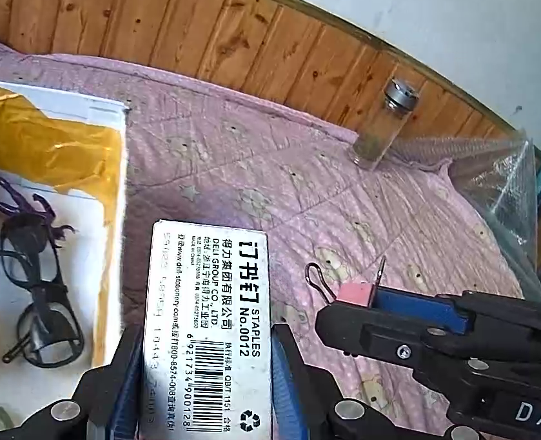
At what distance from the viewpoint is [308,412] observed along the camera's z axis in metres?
0.080

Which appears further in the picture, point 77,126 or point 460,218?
point 460,218

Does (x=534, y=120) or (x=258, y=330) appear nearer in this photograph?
(x=258, y=330)

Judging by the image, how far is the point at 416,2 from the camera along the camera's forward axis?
670mm

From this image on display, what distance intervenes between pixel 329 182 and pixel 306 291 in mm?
268

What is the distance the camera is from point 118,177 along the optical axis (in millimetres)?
292

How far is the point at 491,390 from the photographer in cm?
9.1

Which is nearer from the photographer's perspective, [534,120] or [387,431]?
[387,431]

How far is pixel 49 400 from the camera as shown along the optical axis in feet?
0.753

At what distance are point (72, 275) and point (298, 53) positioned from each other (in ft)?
1.901

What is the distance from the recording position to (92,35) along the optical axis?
0.589 meters

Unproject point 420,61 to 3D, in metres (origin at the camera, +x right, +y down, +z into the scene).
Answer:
(0.334, -0.337, 0.765)

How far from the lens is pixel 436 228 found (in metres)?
0.734

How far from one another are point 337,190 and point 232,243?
0.542 meters

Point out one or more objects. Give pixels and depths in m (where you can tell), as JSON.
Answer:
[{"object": "cardboard box", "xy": [113, 208]}, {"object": "wooden headboard", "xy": [207, 13], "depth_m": 0.617}, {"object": "staple box", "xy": [210, 331], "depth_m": 0.108}, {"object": "glass jar", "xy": [386, 125]}, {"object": "binder clip", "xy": [355, 292]}]

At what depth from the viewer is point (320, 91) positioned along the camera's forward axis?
768 mm

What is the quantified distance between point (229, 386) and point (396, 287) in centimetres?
46.4

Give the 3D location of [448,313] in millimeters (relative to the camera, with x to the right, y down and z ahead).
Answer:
(85, 42, 169)
